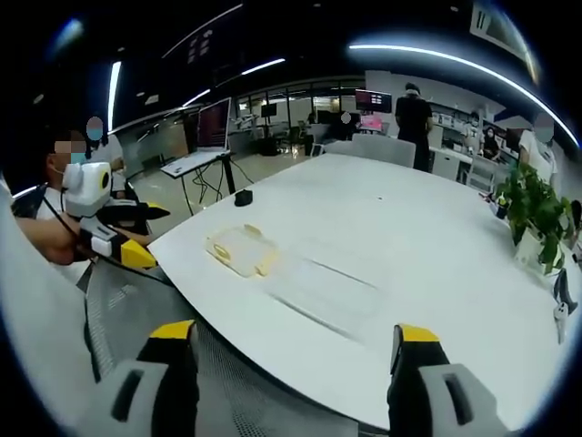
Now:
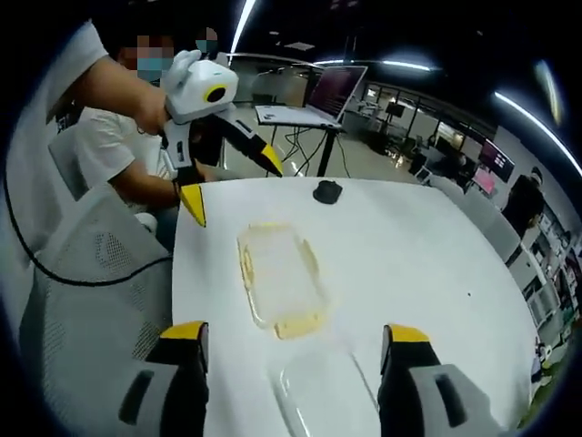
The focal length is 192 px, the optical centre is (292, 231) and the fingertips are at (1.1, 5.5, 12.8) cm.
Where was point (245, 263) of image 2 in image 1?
[220, 252]
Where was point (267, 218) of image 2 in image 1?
[213, 232]
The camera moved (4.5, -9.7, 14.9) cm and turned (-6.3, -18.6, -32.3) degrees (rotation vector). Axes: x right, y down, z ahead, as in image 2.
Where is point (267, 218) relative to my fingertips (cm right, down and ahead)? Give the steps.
Same point in image 1: (213, 232)
Lens distortion: too large to triangulate
Estimated depth ≈ 37.3 cm
Right of the camera = (x - centre x) × depth / focal length = (267 - 292) × 37.3 / 192 = -4.9 cm
Down from the camera = (y - centre y) × depth / focal length = (218 - 231) × 37.3 / 192 = -2.5 cm
Offset = (right, down, depth) - fingertips = (-4.9, -2.5, 37.3) - (1.1, 5.5, 12.8) = (-6.0, -8.0, 24.5) cm
Would the fingertips close on that exact spot? no
